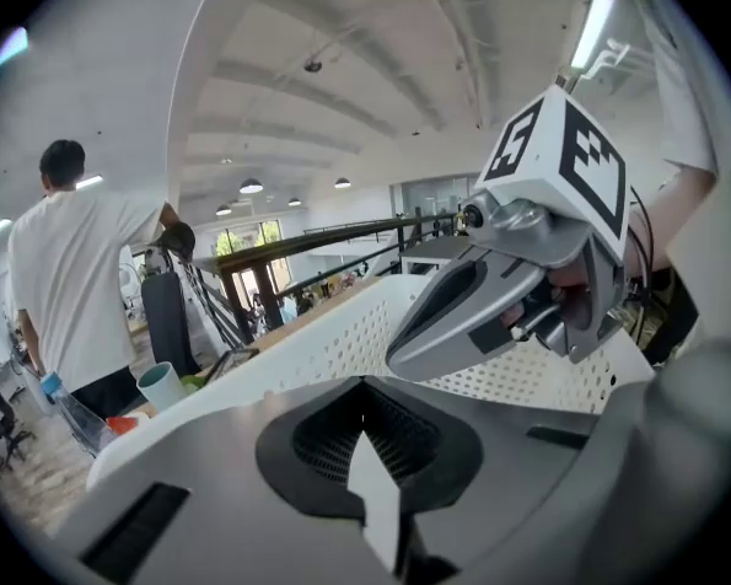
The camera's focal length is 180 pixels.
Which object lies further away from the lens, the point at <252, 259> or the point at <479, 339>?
point at <252, 259>
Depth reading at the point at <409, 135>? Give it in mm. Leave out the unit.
4489
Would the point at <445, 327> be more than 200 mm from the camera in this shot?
no
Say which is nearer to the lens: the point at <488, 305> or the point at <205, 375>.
point at <488, 305>
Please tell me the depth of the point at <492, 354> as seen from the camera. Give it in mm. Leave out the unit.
87
